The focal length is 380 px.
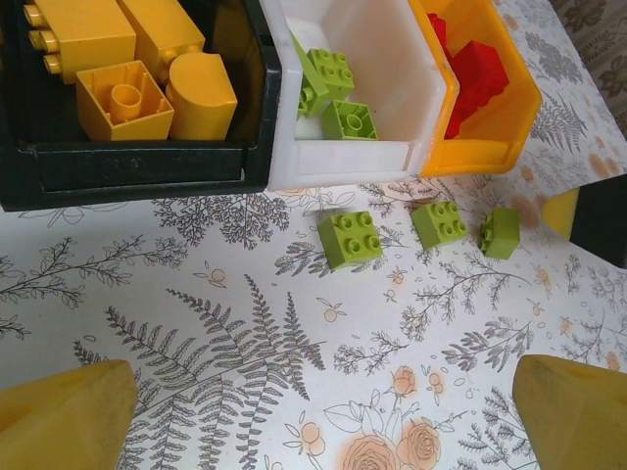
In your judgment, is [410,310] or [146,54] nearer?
[146,54]

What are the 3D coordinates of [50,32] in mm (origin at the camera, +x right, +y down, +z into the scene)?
(-131, -100, 186)

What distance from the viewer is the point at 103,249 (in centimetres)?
19.2

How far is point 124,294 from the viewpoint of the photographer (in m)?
0.189

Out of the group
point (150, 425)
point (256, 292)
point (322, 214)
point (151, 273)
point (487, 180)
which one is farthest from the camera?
point (487, 180)

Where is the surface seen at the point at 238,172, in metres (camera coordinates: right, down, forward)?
(-0.042, -0.033, 0.203)

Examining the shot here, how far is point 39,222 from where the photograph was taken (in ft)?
0.600

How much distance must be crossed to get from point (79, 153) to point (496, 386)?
0.301 metres

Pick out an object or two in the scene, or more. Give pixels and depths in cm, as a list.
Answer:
- flowered worktop [196,323]: 20.0 cm
- white bin [343,164]: 23.8 cm

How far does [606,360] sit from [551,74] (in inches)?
15.82

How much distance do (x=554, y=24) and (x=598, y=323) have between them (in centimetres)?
51.9

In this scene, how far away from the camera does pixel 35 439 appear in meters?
0.063

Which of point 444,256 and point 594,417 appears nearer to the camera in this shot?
point 594,417

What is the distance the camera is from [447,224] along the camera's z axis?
0.937 ft

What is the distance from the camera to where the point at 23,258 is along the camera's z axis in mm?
175

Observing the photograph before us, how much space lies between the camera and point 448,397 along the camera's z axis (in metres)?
0.257

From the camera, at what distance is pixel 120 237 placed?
0.648 ft

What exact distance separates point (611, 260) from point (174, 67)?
0.887 ft
